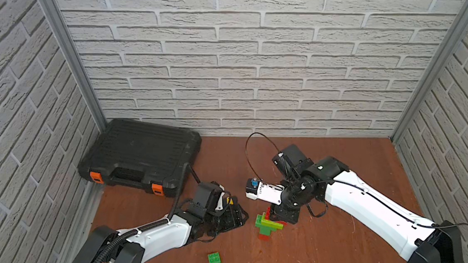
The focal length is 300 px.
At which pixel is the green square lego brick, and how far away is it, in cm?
(214, 259), 87.4 cm
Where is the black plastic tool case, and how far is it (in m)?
(155, 158), 1.075 m
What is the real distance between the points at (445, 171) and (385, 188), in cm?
19.0
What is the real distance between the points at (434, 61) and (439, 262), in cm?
80.7
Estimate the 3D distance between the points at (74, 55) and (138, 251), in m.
0.778
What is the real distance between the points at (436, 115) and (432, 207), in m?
0.317
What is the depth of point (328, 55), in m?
1.000
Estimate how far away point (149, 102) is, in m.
1.142
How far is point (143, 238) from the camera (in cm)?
52.6
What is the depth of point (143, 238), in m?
0.525
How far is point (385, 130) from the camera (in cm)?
124.9
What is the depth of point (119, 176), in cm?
104.4
